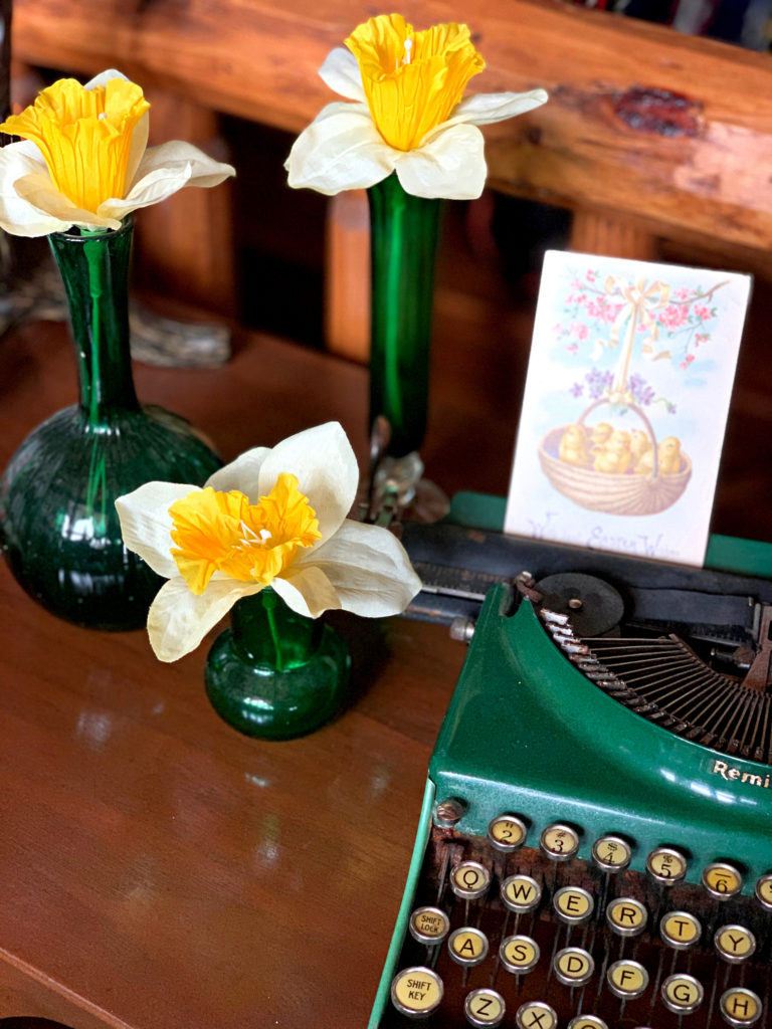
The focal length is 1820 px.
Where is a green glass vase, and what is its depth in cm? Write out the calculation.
Pixel: (400, 309)
Edges: (394, 173), (400, 455)
Span in pixels = sqrt((400 - 394)^2 + (455 - 173)^2) = 282 px
Physical span: about 14.2 cm
Depth = focal length * physical span / span in pixels = 1820 * 14.2 / 282 = 91.6 cm
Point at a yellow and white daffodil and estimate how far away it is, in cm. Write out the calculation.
Pixel: (263, 542)
Edges: (130, 550), (385, 529)
Span in pixels = sqrt((385 - 130)^2 + (550 - 529)^2) = 256 px
Physical span: about 10.8 cm
Depth = focal length * physical span / span in pixels = 1820 * 10.8 / 256 = 76.8 cm
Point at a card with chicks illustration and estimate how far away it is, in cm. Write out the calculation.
Pixel: (625, 404)
Edges: (603, 550), (649, 262)
Span in pixels = sqrt((649 - 603)^2 + (550 - 262)^2) = 292 px
Physical span: about 13.3 cm
Depth = focal length * physical span / span in pixels = 1820 * 13.3 / 292 = 82.9 cm
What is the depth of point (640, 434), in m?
0.835
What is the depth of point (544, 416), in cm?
84.2
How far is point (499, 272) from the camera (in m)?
1.311
